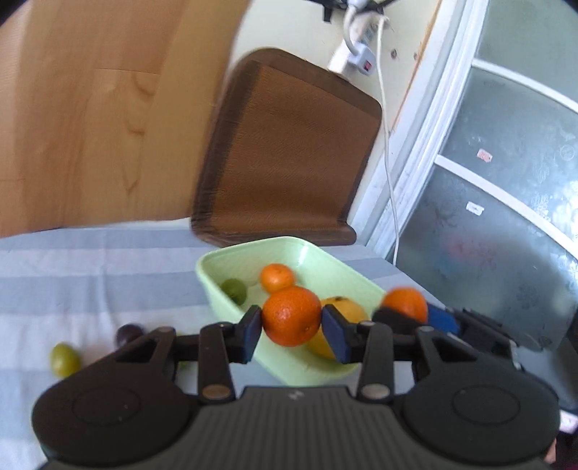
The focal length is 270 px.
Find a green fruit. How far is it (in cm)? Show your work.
Pixel: (233, 287)
Edge pixels: (226, 280), (245, 299)
Size in pixels = sqrt((245 - 226)^2 + (299 - 280)^2) = 27 px
Physical size ≈ 2.7 cm
Depth = focal length * physical size / size in pixels = 270 * 2.7 / 27 = 27.0 cm
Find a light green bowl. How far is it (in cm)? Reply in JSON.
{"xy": [324, 274], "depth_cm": 33.9}
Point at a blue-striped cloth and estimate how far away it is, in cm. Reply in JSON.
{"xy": [71, 284], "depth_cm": 20.4}
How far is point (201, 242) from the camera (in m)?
0.38
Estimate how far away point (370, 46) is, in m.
0.37
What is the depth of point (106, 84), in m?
0.22
